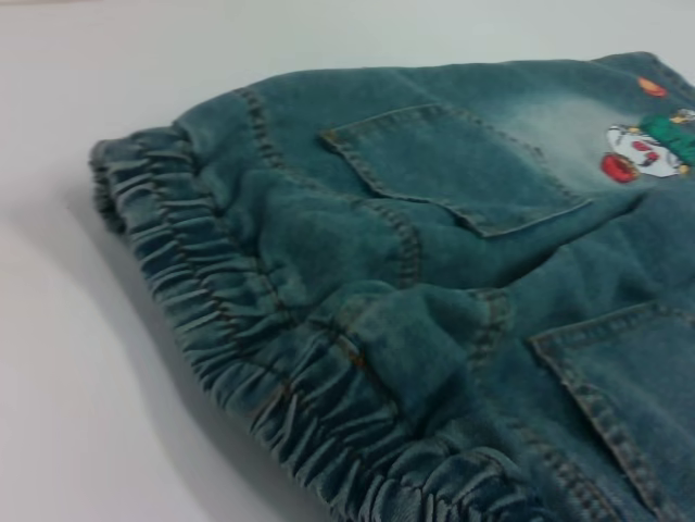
> Point to the waist, then give the depth in m.
240,327, 0.246 meters
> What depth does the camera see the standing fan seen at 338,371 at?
No standing fan in view, so I can't say.
> How far is the point at 194,49 from where the picture was taken?
0.393 meters
